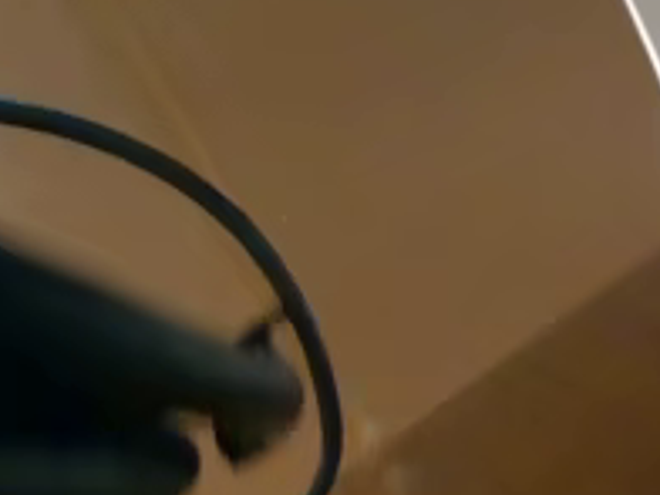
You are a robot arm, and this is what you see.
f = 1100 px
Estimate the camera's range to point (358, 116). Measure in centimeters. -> 95.7 cm.
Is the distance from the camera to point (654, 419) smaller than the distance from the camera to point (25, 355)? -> No.
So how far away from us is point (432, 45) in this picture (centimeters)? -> 96.5 cm.
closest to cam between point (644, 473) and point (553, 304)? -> Point (644, 473).
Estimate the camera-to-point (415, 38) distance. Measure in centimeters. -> 96.0 cm.
